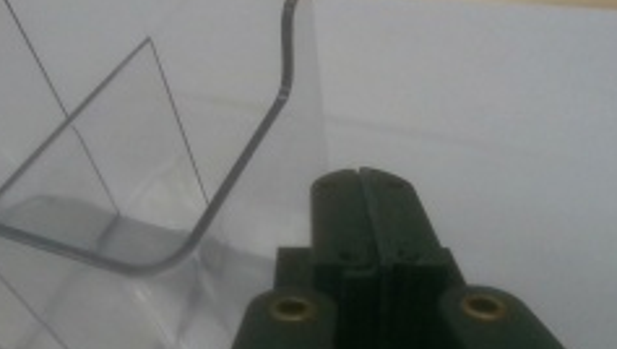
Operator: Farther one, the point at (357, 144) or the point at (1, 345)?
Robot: the point at (357, 144)
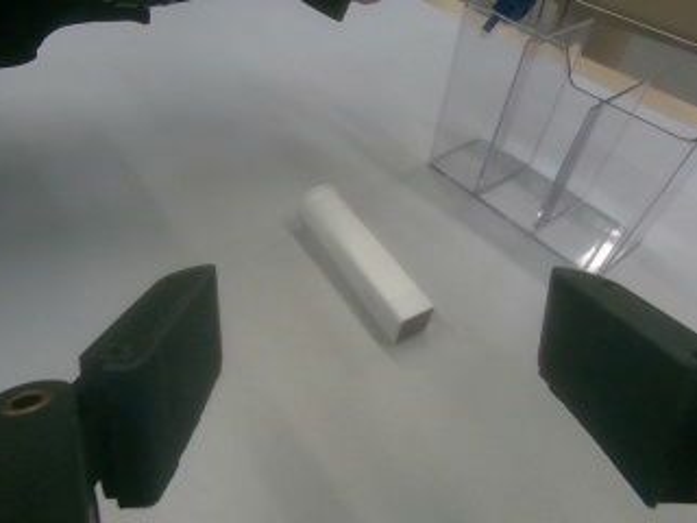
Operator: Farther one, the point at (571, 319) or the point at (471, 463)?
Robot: the point at (471, 463)
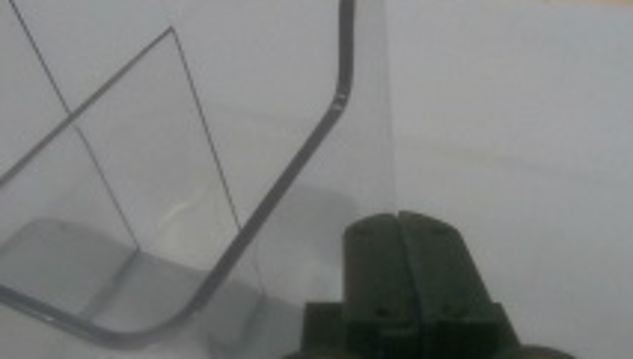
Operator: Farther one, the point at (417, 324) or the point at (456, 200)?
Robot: the point at (456, 200)
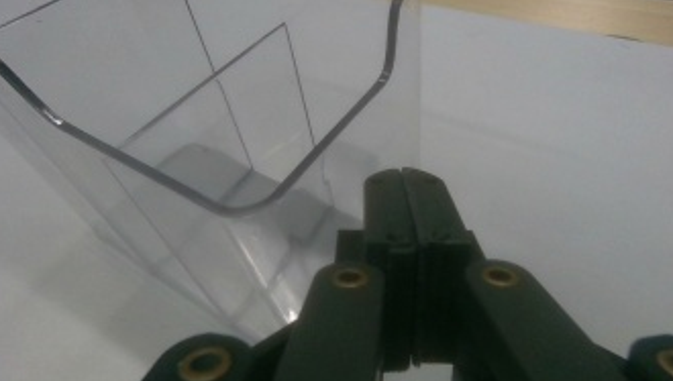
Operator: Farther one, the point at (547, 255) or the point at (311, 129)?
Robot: the point at (311, 129)
